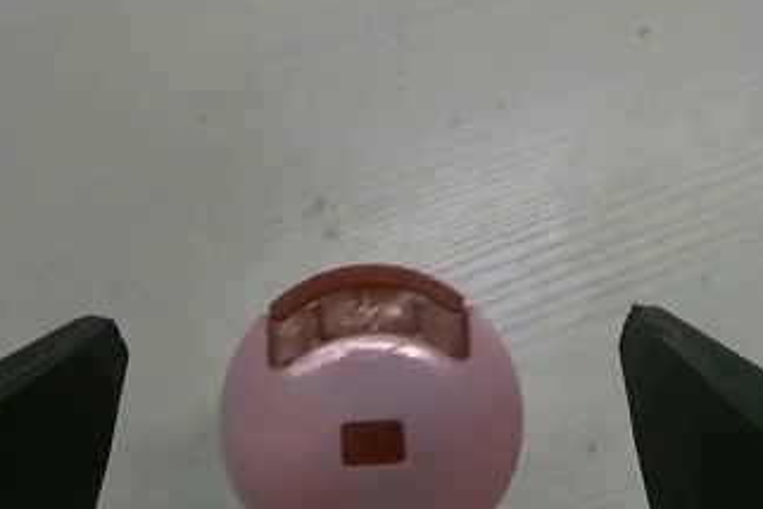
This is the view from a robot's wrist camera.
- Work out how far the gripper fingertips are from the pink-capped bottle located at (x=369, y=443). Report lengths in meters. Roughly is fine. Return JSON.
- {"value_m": 0.02}
